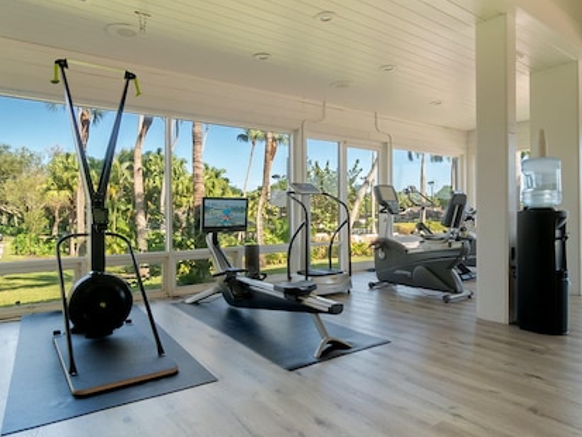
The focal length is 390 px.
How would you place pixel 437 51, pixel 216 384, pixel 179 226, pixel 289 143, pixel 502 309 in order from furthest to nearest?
1. pixel 289 143
2. pixel 179 226
3. pixel 437 51
4. pixel 502 309
5. pixel 216 384

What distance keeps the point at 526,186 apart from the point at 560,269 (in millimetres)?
1109

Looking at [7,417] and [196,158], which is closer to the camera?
[7,417]

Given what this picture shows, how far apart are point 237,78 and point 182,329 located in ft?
11.8

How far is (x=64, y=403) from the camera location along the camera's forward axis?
2.40 meters

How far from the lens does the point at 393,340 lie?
11.7 ft

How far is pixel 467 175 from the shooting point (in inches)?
381

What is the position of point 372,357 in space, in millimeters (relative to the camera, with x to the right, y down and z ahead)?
(644, 1095, 3161)

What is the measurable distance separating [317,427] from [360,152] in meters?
6.20

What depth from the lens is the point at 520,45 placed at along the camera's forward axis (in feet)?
15.5

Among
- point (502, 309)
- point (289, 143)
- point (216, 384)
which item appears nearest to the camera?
point (216, 384)

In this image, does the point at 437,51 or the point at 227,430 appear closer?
the point at 227,430

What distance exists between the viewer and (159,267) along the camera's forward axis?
5.50 meters

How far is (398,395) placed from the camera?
251 cm

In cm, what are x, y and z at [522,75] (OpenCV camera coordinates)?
(343, -214, 587)

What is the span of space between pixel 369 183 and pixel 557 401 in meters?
5.81

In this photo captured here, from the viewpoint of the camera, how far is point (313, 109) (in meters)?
6.87

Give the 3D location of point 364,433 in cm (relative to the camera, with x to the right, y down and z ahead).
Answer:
(38, 111, 209)

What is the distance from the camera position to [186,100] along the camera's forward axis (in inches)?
217

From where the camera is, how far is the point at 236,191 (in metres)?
6.20

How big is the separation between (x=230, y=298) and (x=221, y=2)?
302 cm

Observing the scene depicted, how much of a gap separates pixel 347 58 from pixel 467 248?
297 centimetres
